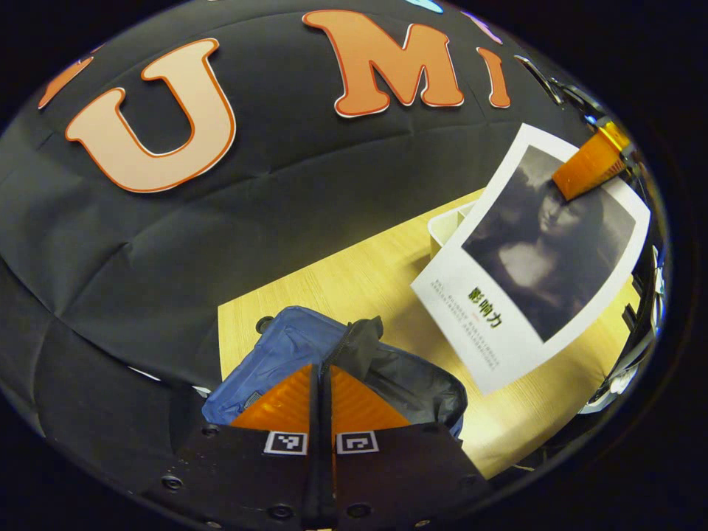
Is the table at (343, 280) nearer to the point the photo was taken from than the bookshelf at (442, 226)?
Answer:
nope
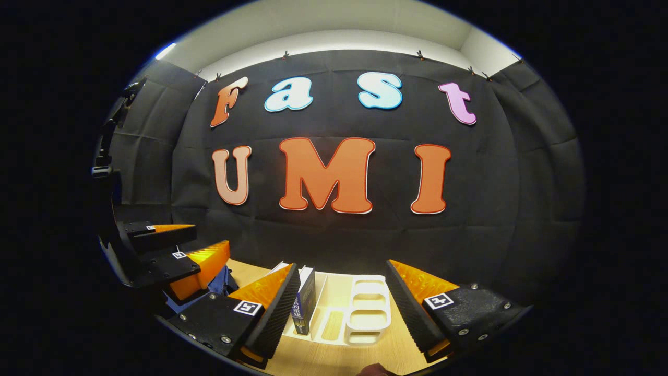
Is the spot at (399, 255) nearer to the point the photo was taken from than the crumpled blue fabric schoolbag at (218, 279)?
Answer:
nope
